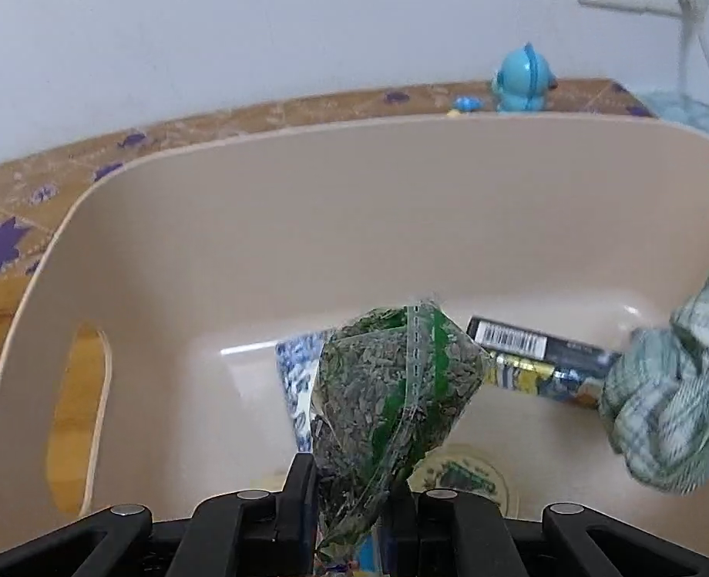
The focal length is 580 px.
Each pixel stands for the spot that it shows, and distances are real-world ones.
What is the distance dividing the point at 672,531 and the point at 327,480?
0.601 feet

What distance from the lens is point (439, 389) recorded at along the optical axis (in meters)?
0.11

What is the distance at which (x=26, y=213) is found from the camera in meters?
0.42

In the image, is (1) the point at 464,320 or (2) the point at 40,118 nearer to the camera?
(1) the point at 464,320

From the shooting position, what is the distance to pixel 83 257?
20.6 cm

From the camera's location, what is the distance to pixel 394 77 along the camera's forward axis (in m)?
0.54

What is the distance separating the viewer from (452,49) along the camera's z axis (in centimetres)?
52.4

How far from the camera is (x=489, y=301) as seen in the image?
11.78 inches

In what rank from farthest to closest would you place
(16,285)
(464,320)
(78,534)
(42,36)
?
(42,36)
(16,285)
(464,320)
(78,534)

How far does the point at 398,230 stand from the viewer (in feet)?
0.88

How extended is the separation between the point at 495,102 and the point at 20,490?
492 mm

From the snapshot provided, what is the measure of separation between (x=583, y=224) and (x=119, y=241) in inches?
8.66

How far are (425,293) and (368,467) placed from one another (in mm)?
188

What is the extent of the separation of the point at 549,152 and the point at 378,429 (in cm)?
18.6

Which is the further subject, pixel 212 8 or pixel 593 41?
pixel 593 41

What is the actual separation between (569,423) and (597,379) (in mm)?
25

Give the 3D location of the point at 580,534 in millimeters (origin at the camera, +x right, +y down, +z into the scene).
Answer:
(37, 39, 82)

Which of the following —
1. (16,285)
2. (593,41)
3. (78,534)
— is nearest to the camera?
(78,534)

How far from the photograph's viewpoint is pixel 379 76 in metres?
0.53

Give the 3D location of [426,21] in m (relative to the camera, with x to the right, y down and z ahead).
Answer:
(0.068, -0.253, 0.500)

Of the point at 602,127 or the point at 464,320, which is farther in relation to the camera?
the point at 464,320

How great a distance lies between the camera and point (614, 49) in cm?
54.5

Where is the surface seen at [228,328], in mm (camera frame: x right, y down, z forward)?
(-65, 20, 290)
